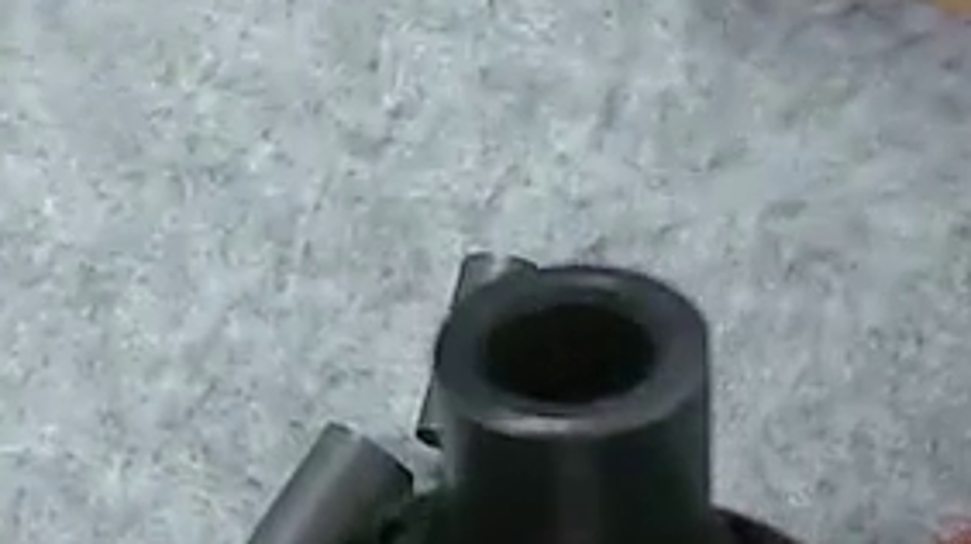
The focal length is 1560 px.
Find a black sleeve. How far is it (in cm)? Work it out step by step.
Pixel: (576, 487)
Edges: (447, 518), (712, 512)
Span in pixels = √((712 - 447)² + (518 - 512)²) = 265 px
Physical span ≈ 2.0 cm
Depth = focal length × physical span / span in pixels = 1560 × 2.0 / 265 = 11.8 cm
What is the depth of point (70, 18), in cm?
31.9
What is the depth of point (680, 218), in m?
0.28
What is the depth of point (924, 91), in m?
0.28
